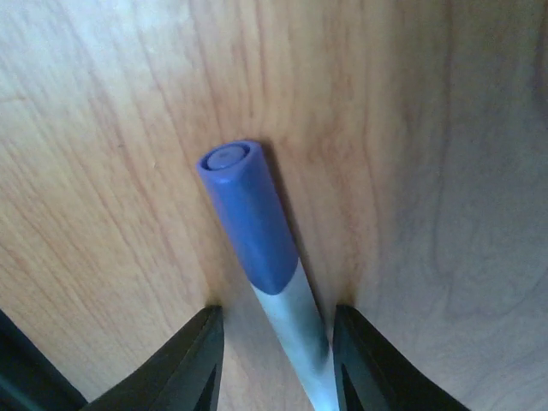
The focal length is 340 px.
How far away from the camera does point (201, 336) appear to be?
74mm

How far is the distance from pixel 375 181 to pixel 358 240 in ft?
0.05

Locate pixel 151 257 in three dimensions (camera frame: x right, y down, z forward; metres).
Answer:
(-0.030, 0.013, 0.081)

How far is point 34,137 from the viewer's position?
0.06 meters

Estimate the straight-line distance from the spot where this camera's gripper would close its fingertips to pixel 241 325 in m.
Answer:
0.01

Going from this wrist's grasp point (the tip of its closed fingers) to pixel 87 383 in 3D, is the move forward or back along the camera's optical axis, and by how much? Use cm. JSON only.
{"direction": "forward", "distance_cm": 2.8}

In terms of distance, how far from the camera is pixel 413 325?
0.318 feet

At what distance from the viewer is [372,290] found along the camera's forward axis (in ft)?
0.29

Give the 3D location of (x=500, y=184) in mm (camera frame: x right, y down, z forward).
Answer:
(45, -4, 67)

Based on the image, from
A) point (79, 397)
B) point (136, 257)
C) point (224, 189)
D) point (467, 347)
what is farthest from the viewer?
point (79, 397)

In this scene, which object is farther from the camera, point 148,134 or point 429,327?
point 429,327

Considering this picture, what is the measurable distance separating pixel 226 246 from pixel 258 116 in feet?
0.11

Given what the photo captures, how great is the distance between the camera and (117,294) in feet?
0.30

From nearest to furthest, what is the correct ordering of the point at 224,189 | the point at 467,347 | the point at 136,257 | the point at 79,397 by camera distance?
the point at 224,189 → the point at 136,257 → the point at 467,347 → the point at 79,397

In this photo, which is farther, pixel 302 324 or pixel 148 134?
pixel 302 324

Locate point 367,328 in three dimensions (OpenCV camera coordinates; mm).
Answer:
(22, 29, 77)

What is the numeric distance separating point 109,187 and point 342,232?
0.05 metres

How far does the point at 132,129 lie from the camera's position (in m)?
0.06

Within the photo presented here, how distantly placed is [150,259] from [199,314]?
0.02 m

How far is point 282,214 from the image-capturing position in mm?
66

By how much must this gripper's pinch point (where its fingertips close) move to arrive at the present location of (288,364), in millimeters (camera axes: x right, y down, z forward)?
(4, 20, 17)

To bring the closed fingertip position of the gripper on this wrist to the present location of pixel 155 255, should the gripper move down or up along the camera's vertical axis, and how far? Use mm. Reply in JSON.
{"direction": "up", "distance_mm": 22}

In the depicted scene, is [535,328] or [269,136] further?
[535,328]

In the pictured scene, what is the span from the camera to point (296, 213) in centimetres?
7.2

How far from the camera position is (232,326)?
0.10m

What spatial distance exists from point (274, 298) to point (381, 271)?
0.03 m

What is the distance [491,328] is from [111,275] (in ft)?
0.35
